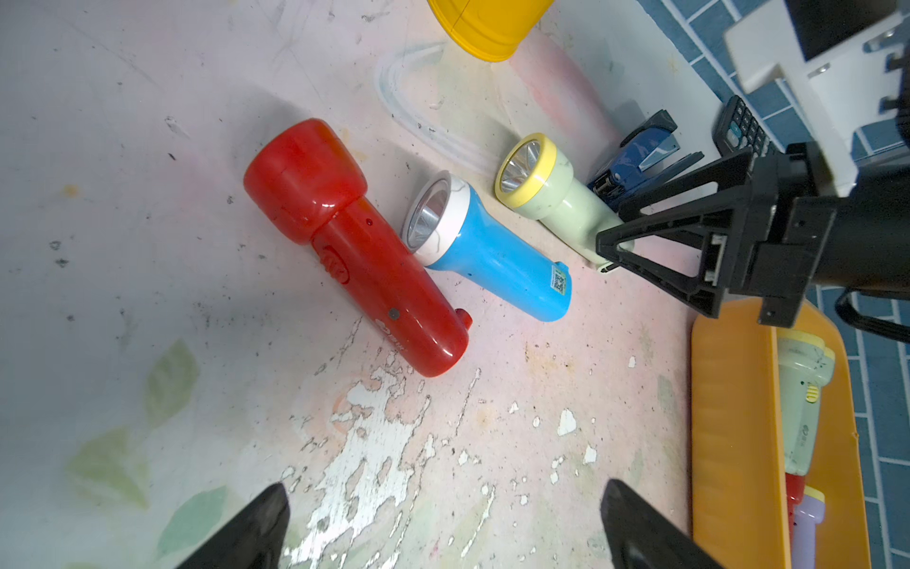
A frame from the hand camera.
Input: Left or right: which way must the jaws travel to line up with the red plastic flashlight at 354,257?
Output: left
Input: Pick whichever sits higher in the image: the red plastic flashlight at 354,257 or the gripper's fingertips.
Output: the red plastic flashlight at 354,257
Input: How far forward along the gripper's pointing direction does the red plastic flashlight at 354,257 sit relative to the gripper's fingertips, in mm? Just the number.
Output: 74
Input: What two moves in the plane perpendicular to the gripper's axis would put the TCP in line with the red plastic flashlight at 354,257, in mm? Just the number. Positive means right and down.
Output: (-40, -41)
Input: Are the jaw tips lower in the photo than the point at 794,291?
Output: yes
